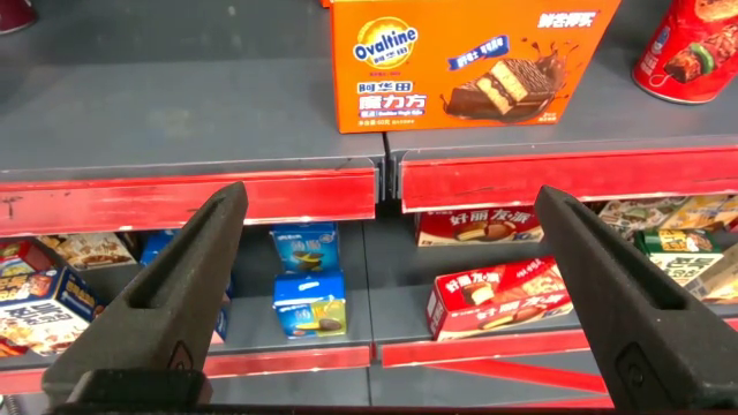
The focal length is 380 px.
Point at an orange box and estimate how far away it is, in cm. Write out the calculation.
Pixel: (473, 63)
Opposite edges: (333, 66), (586, 66)
Apparent size = 586 − 333 = 253 px
Real size ≈ 17.5 cm
Depth = focal length × real size / apparent size = 380 × 17.5 / 253 = 26.3 cm
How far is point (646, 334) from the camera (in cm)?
7.5
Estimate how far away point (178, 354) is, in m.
0.08
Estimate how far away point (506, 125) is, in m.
0.30
